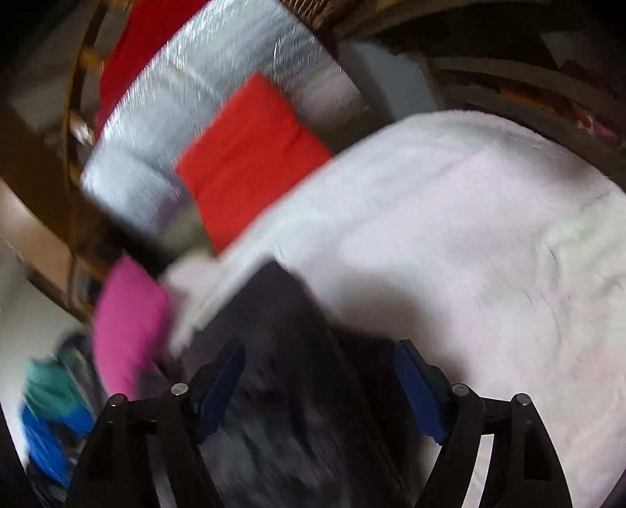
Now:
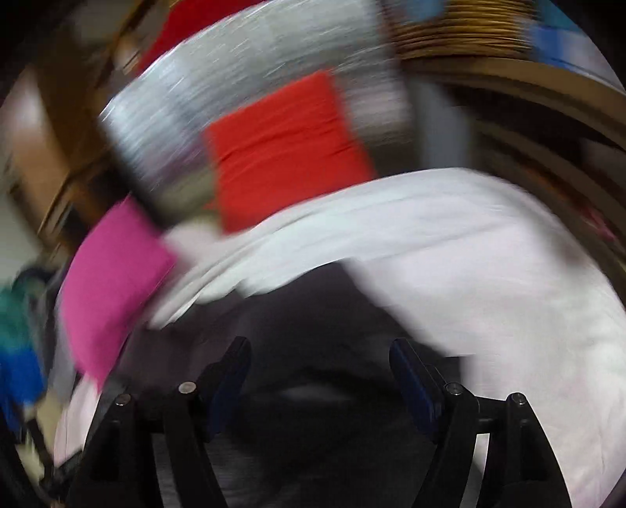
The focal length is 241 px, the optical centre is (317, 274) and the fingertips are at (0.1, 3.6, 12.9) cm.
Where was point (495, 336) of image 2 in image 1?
[488, 299]
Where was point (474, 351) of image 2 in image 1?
[469, 321]
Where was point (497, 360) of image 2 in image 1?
[495, 332]
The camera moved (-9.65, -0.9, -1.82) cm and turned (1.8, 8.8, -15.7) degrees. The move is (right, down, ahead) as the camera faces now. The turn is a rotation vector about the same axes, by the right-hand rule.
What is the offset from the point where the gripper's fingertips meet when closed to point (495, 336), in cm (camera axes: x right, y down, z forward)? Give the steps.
Same point in image 1: (488, 299)
Lens distortion: too large to triangulate
Depth ≈ 19.3 cm
Right of the camera ≈ 18.4 cm
Down from the camera ≈ 6.4 cm
Offset = (right, down, depth) − fingertips = (18.4, 6.4, 19.3) − (0.1, 3.6, 12.9) = (18.3, 2.8, 6.4) cm
Between the fingers? no
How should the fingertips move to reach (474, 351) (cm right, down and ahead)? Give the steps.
Same point in image 1: (469, 321)
Lens distortion: too large to triangulate
Depth ≈ 19.3 cm
Right of the camera ≈ 15.6 cm
Down from the camera ≈ 7.6 cm
Offset = (right, down, depth) − fingertips = (15.6, 7.6, 19.3) − (0.1, 3.6, 12.9) = (15.5, 4.0, 6.4) cm
Between the fingers? no
